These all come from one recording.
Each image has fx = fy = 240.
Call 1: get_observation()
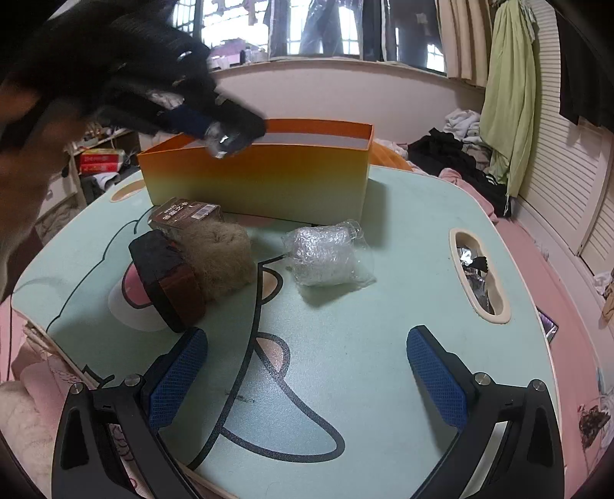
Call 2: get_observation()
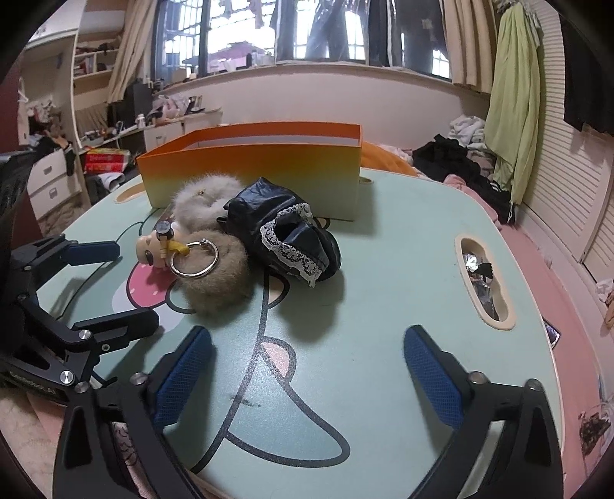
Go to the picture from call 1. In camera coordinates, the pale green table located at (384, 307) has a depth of 13.0 cm.
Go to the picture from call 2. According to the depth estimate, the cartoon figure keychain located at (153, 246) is 12.6 cm from the camera.
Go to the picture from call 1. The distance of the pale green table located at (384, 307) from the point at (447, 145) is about 123.9 cm.
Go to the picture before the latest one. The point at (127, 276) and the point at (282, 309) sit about 13.1 cm from each other.
